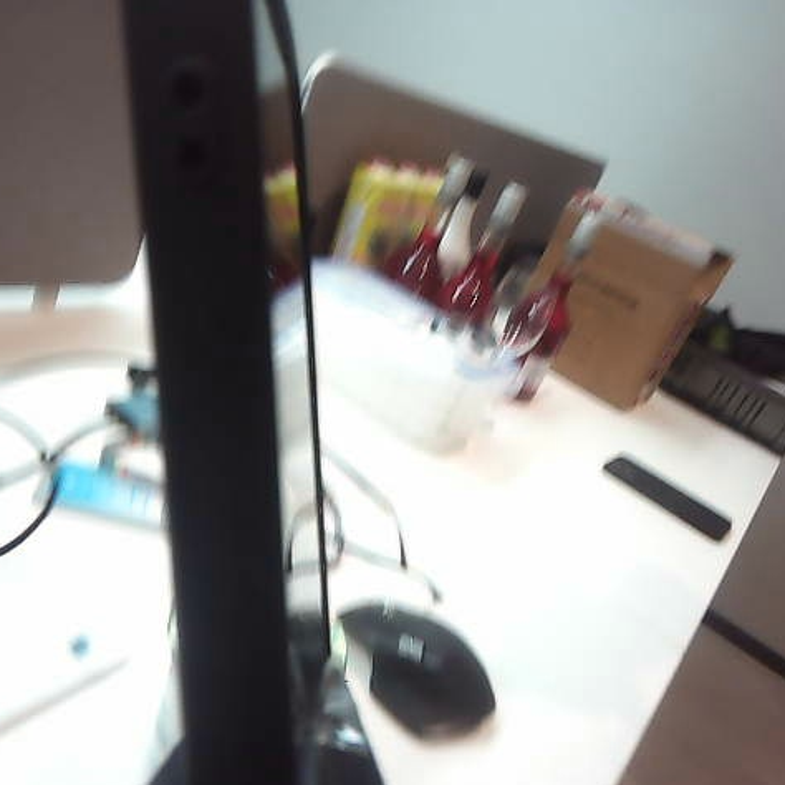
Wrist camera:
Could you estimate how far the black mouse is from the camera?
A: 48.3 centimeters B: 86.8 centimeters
A
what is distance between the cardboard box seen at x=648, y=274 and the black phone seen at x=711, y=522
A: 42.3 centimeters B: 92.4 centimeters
A
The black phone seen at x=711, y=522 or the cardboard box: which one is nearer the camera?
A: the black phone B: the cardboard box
A
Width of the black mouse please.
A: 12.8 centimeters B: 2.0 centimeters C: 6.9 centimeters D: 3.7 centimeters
C
